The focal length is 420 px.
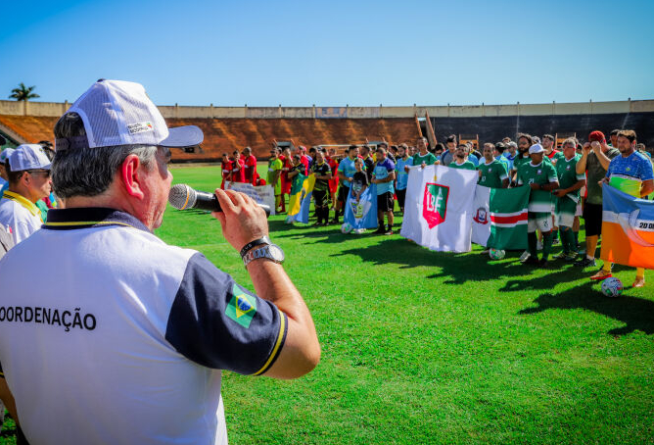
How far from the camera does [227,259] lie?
28.6 feet

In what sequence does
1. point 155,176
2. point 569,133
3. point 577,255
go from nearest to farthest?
point 155,176
point 577,255
point 569,133

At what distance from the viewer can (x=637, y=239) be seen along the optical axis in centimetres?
637

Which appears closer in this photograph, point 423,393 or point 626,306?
point 423,393

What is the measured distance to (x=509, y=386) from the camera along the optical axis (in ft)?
12.7

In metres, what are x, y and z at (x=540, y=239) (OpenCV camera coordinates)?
(4.96, 0.39, 9.81)

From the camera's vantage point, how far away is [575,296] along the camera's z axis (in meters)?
6.23

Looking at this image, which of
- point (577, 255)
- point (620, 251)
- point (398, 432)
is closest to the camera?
point (398, 432)

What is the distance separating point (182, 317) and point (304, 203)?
12210 mm

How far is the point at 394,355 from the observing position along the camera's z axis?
177 inches

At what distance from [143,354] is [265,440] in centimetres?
248

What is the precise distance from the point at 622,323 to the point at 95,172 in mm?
5998

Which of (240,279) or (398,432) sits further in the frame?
(240,279)

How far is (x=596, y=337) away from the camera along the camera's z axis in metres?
4.86

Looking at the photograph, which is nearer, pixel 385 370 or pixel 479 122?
pixel 385 370

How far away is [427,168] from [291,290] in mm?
8953

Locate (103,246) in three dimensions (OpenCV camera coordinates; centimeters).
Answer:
(-64, 7, 118)

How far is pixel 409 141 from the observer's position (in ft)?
184

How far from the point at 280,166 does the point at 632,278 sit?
36.0 ft

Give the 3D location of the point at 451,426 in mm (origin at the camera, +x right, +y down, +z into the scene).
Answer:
(977, 1598, 3343)

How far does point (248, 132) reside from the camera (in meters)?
57.5

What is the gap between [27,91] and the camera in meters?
63.5

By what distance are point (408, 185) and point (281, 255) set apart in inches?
373
